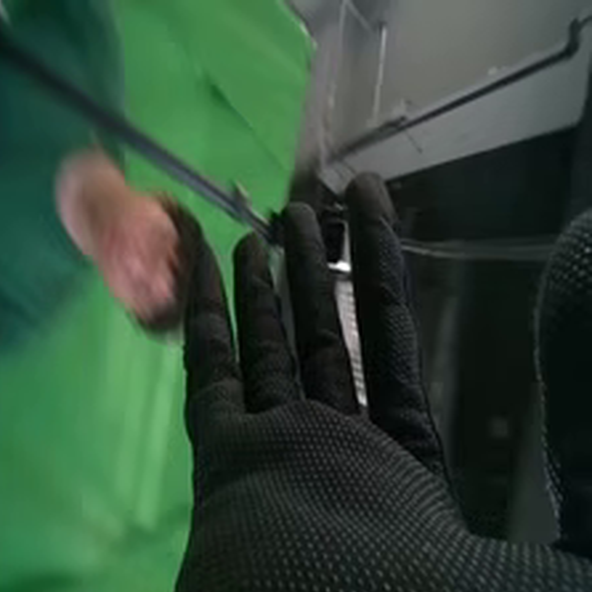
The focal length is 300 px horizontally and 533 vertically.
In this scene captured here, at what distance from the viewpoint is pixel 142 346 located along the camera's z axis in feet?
3.68

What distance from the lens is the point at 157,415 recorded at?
116.4cm

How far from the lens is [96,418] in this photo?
3.429 ft

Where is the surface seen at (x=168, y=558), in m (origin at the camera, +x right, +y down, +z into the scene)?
(-0.510, 0.592, 1.195)

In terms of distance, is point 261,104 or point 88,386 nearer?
point 88,386

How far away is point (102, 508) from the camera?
1.07m

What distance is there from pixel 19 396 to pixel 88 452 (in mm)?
218

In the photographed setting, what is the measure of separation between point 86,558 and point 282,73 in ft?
4.97

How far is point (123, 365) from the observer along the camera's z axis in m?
1.09

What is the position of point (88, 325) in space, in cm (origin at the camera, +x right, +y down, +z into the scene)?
(-70.4, 5.6, 101.5)

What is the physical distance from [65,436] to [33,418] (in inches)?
3.62

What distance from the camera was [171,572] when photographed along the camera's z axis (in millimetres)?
1204

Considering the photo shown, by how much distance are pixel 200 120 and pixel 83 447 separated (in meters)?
0.87

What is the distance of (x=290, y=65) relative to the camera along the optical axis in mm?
1706

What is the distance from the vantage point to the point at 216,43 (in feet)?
4.63

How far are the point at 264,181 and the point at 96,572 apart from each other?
1.16m

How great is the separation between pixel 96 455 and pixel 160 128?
2.486ft

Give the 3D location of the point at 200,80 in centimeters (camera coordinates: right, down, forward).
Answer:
(-43.7, -55.3, 136.6)

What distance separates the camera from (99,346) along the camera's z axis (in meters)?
1.04

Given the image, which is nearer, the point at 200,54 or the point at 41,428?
the point at 41,428

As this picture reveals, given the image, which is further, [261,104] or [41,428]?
[261,104]
